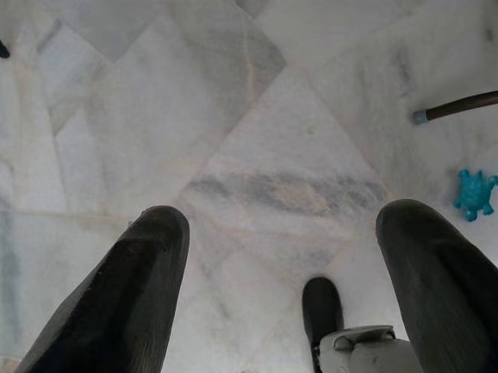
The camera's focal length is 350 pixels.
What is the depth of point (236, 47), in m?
0.732
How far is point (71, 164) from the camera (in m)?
0.759
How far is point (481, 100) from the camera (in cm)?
56.5
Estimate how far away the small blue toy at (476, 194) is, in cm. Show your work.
Actual size ≈ 9.0 cm
Opposite edges: (472, 220), (481, 170)
Size in pixels = √((481 − 472)² + (220 − 170)²) = 51 px
Depth = focal length × actual size ÷ size in pixels = 350 × 9.0 ÷ 51 = 61.8 cm
